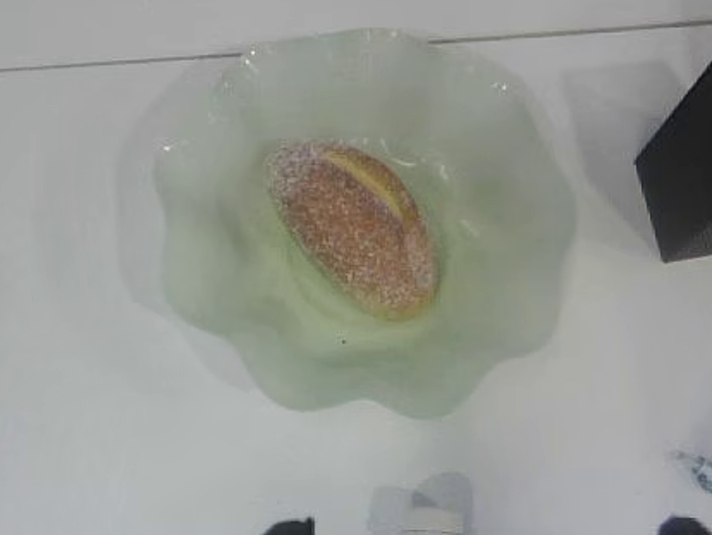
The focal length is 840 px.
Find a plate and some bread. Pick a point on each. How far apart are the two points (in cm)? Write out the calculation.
Plate: pixel (429, 109), depth ≈ 48.4 cm
Bread: pixel (344, 205), depth ≈ 42.6 cm
Gap across the image ≈ 7.6 cm
Depth gap = 48.4 - 42.6 = 5.8 cm
Straight-line distance = √(gap across the image² + depth gap²) = √(7.6² + 5.8²) = 9.6 cm
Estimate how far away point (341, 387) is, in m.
0.442
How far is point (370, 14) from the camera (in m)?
0.527
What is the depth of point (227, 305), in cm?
43.3
